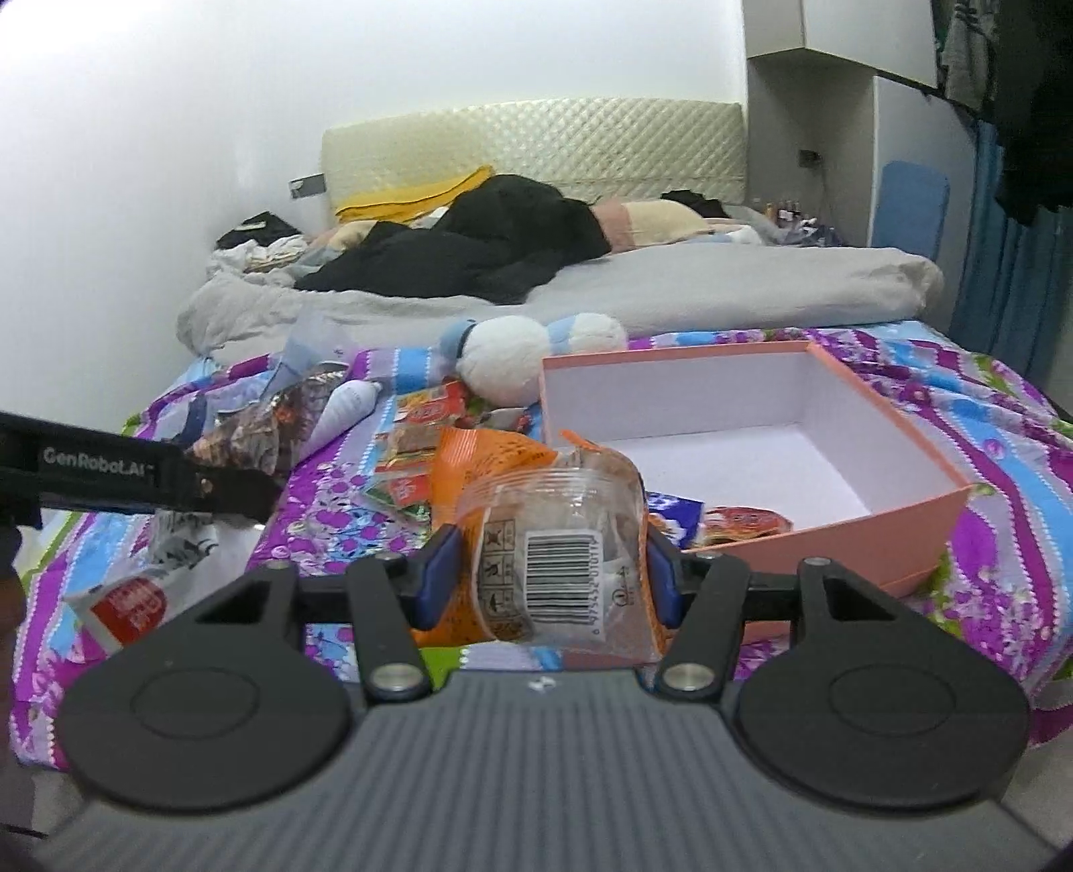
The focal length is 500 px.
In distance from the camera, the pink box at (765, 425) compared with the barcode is farther.
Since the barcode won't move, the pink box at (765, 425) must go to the left in the image to meet it.
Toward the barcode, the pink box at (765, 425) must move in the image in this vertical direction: down.
